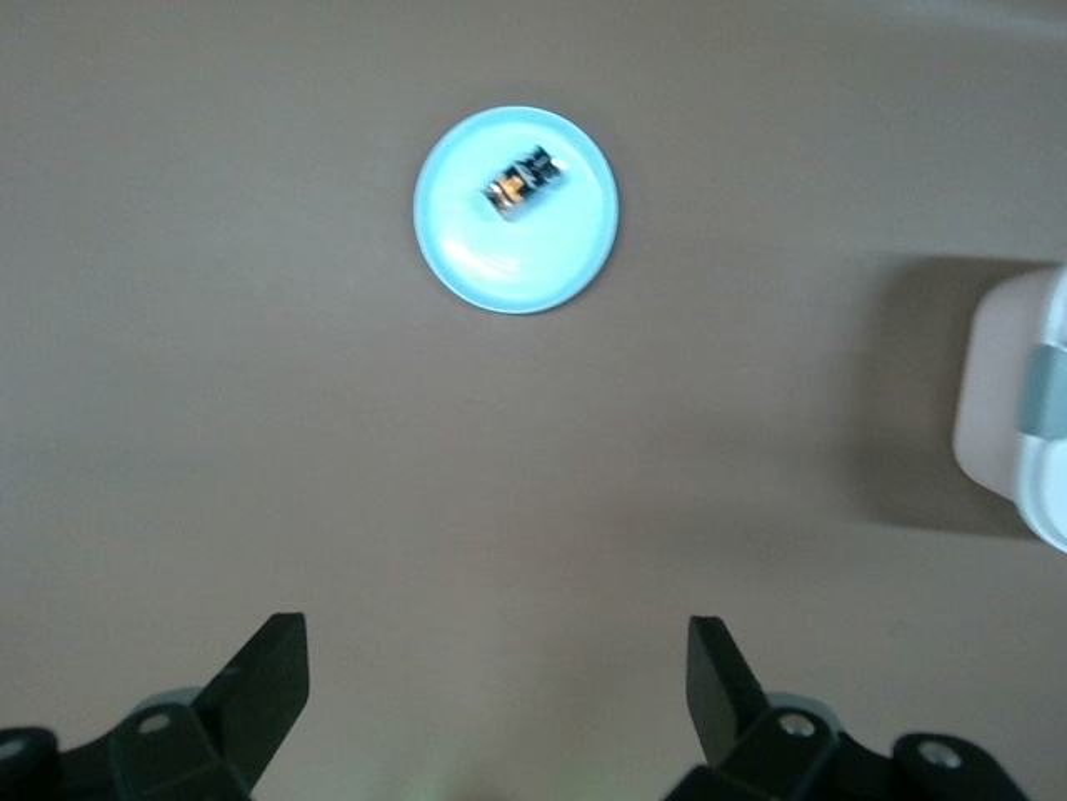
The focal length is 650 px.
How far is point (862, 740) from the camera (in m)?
0.654
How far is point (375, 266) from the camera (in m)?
0.627
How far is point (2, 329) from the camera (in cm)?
66.1
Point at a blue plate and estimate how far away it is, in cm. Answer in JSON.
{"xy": [520, 266], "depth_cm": 61.3}
